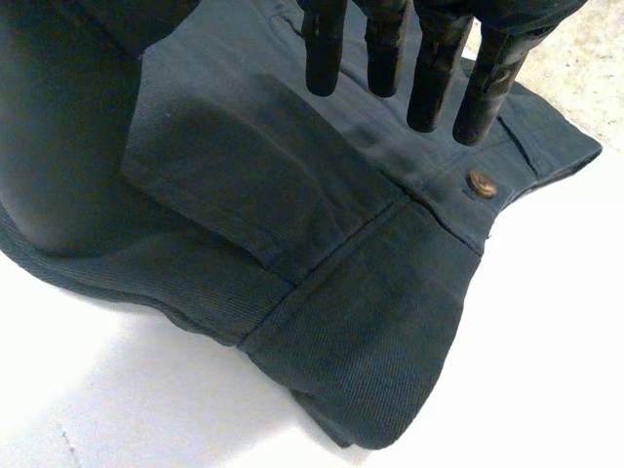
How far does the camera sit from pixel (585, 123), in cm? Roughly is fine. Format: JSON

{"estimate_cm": 57}

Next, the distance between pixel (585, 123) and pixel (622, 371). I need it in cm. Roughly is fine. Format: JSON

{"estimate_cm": 53}

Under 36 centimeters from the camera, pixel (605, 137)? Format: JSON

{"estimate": false}

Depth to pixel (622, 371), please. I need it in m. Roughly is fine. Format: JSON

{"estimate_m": 0.17}

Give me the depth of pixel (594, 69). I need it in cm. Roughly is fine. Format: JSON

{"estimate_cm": 55}

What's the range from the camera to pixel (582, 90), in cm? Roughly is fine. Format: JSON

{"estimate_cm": 56}

